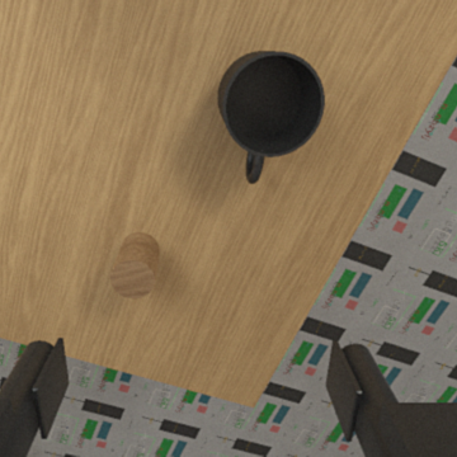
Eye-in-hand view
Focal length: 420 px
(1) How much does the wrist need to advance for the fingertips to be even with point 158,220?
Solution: 13.9 in.
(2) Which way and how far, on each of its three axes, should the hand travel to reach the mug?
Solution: You'd move 2.9 in to the right, 1.8 in up and 13.7 in forward.
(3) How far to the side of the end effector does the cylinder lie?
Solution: 2.7 in to the left, more or less.
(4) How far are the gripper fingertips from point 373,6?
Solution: Distance is 16.5 in.
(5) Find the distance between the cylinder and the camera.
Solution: 17.4 in from the camera.
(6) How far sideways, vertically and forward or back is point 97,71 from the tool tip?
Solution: About 4.2 in to the left, 3.2 in up and 13.7 in forward.
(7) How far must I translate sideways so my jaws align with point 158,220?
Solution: It's 2.0 in to the left.
